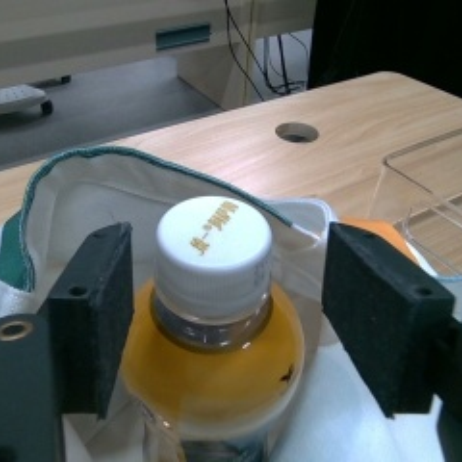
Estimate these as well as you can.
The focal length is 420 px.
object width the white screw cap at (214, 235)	0.027 meters
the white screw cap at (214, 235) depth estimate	0.099 meters
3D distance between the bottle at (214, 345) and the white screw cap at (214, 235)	0.032 meters
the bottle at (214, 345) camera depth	0.111 meters
